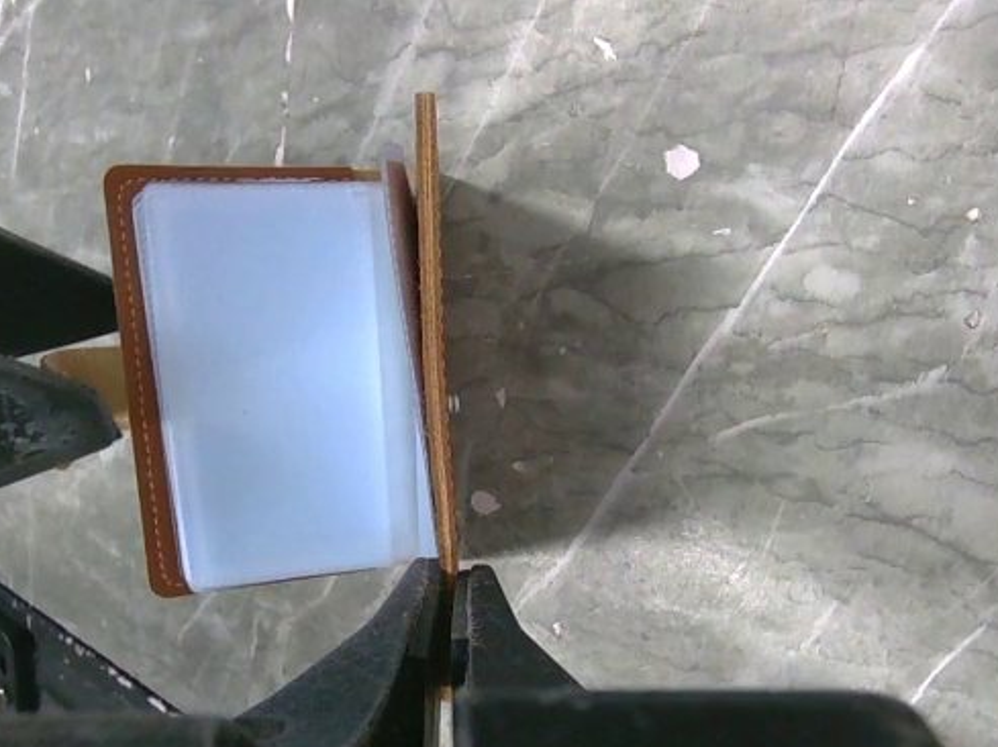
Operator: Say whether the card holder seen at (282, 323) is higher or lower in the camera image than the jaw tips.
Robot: Higher.
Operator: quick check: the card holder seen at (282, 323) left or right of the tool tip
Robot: Left.
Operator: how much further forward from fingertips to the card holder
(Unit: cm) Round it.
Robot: 5 centimeters.
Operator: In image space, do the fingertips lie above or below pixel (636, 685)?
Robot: Above.
